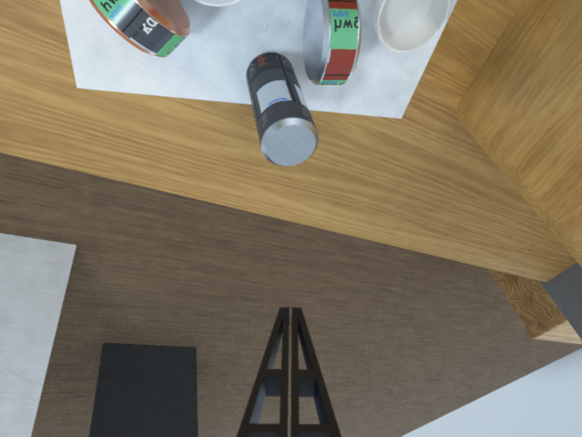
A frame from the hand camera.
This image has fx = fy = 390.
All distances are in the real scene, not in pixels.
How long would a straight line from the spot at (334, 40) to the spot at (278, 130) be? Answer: about 9.2 cm
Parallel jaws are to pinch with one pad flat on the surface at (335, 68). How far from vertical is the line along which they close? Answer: about 14°
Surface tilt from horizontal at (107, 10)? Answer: about 26°
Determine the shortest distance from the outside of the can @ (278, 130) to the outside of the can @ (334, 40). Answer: about 1.1 cm
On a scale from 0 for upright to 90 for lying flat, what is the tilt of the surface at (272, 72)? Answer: about 0°
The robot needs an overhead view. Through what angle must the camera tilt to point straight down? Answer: about 49°
